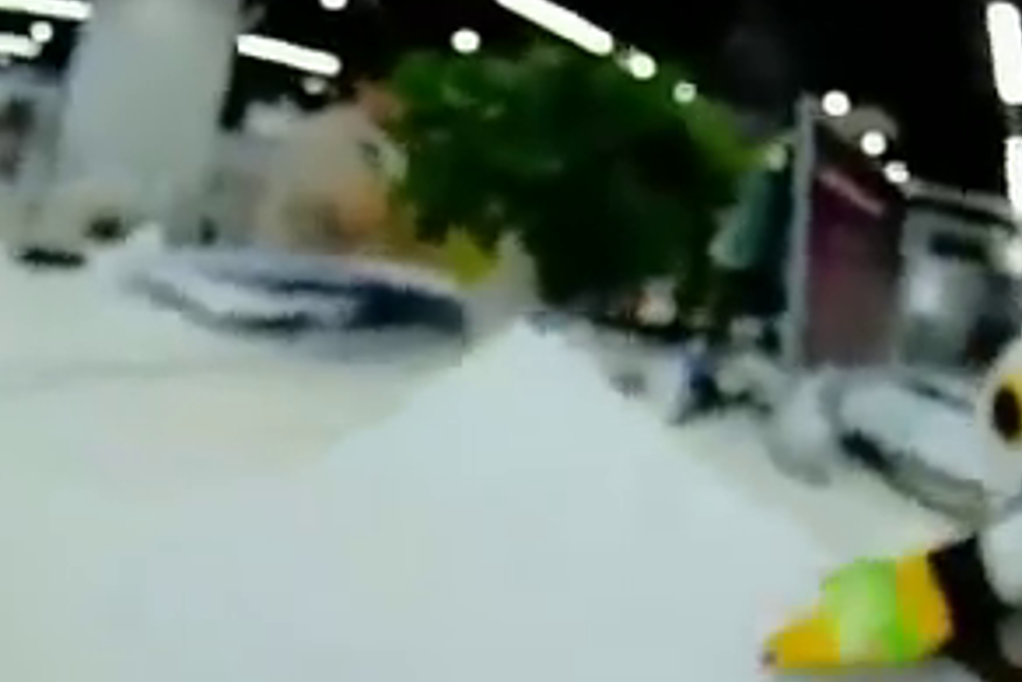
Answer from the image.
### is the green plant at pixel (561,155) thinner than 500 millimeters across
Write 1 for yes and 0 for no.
1

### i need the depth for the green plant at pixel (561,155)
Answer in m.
0.492 meters.

